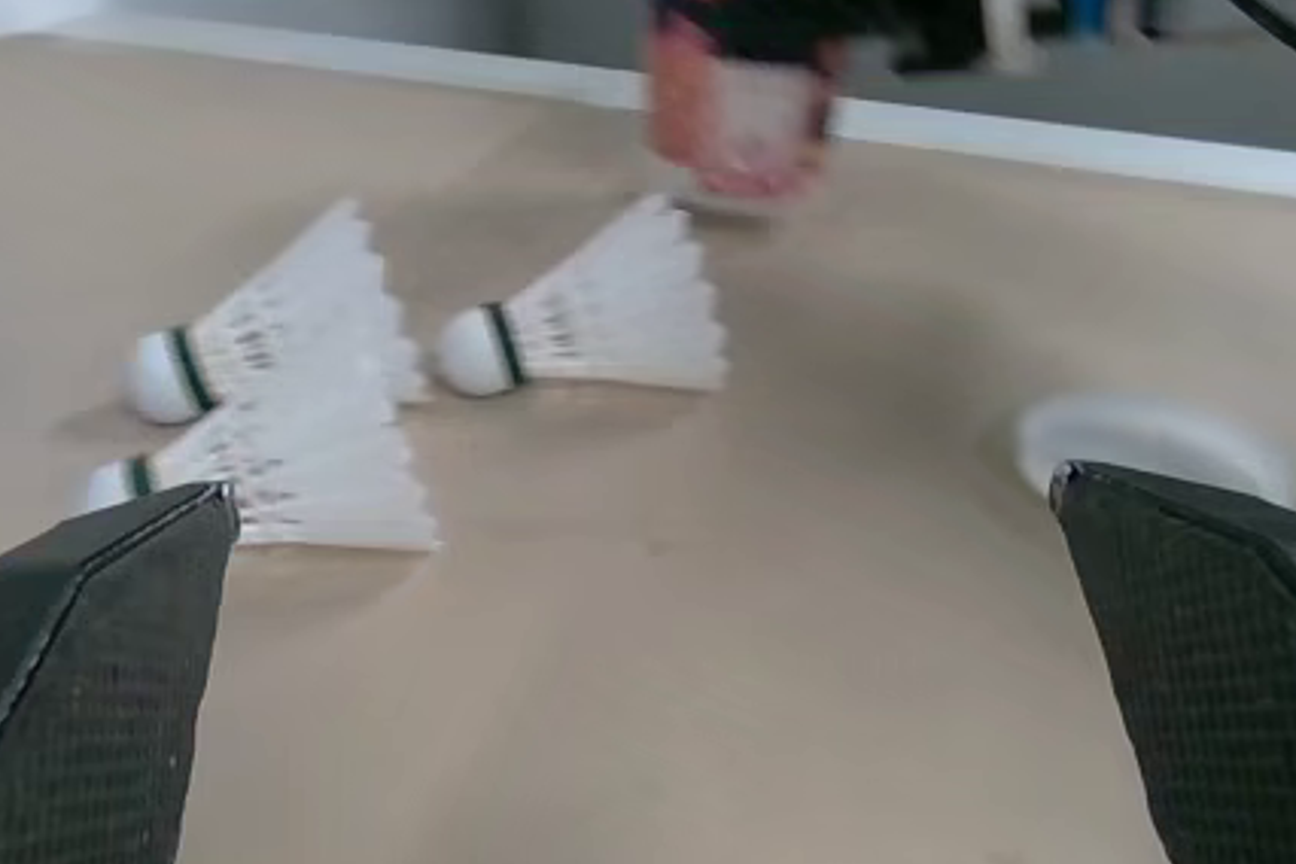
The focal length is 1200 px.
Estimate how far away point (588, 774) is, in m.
0.22
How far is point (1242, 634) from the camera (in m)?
0.07
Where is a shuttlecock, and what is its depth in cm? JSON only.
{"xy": [320, 296], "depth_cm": 32.3}
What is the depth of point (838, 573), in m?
0.28
